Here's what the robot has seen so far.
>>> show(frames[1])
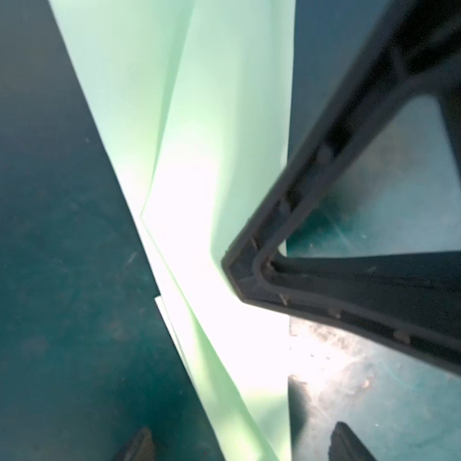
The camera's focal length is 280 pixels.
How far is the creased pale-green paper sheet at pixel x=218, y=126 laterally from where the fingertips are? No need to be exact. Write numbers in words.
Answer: Left by seven millimetres
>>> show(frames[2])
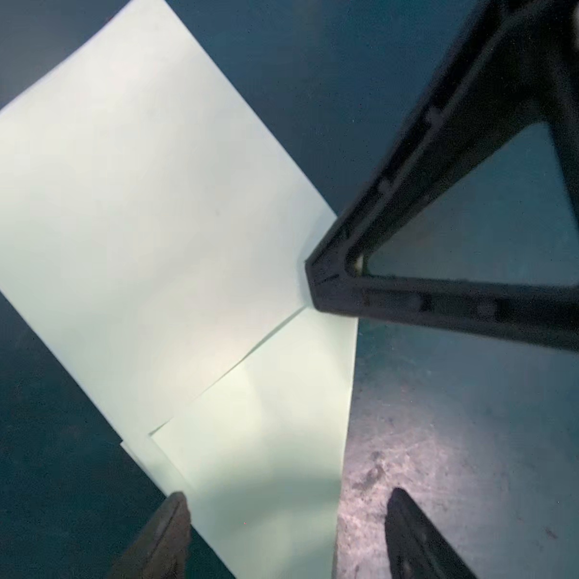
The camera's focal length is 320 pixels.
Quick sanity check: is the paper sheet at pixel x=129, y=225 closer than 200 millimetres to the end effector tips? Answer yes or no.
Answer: Yes
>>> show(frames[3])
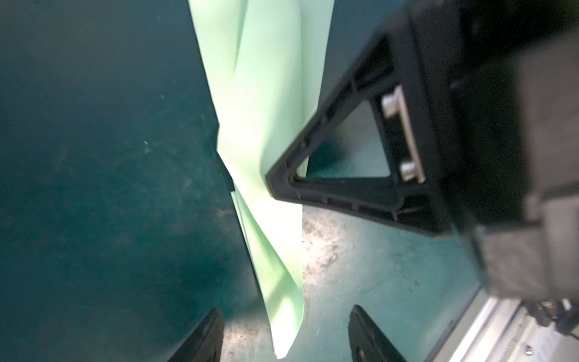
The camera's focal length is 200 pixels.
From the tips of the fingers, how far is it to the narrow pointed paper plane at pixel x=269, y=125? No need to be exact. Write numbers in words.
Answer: Ninety-one millimetres
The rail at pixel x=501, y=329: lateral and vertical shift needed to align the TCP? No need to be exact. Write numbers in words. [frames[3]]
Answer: Right by two hundred thirteen millimetres and down by one hundred fourteen millimetres
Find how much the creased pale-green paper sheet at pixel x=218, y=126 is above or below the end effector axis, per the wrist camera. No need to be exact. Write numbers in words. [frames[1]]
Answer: Up by eighty-two millimetres
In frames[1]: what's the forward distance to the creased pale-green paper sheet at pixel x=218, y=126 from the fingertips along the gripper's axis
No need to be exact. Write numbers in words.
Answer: Forty-six millimetres
